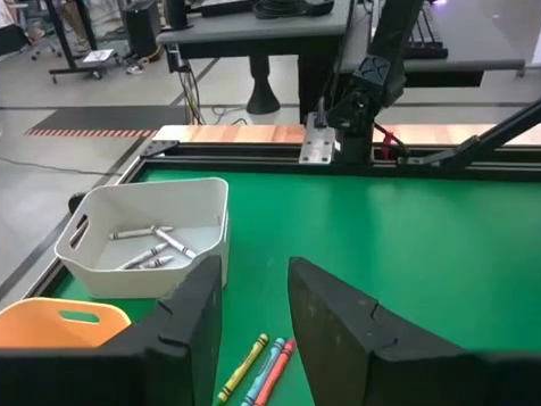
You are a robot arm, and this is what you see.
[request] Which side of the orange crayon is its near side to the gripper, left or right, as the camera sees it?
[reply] left
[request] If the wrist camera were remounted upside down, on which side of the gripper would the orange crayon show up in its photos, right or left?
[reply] left
